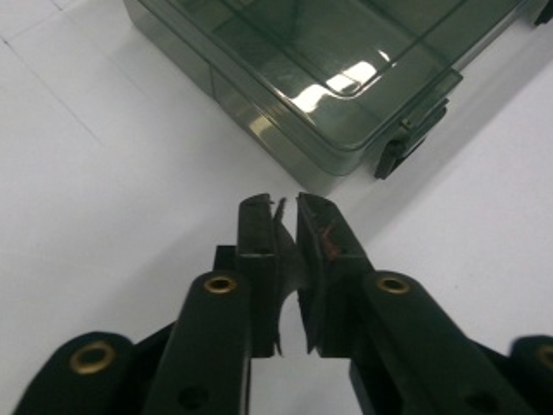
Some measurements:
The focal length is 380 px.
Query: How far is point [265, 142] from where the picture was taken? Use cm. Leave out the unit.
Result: 15.5
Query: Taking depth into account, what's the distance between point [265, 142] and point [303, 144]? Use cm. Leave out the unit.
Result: 3.7
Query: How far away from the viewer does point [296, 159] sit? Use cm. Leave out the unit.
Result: 14.4
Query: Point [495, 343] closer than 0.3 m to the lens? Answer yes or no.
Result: yes
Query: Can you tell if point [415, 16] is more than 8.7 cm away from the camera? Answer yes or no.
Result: yes
